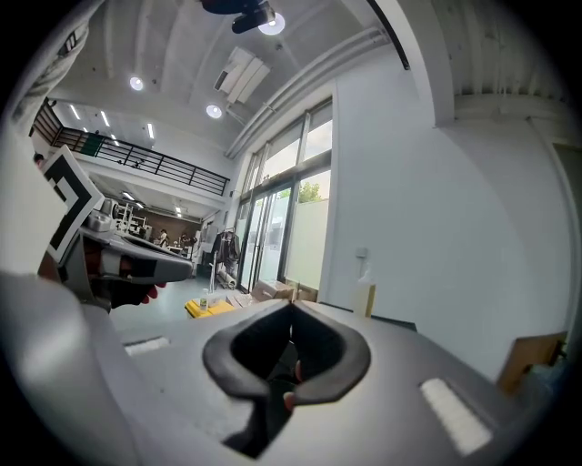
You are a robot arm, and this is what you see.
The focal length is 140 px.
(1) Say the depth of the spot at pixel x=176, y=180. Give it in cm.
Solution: 385.7
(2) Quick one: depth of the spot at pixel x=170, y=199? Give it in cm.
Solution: 463.0
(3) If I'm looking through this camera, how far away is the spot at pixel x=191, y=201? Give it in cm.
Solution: 465.3
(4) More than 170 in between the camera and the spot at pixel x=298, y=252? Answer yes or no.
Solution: No
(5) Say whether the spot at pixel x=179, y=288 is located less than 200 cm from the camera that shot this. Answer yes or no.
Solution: No
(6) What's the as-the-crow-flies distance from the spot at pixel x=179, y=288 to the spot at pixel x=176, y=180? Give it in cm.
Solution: 376.6
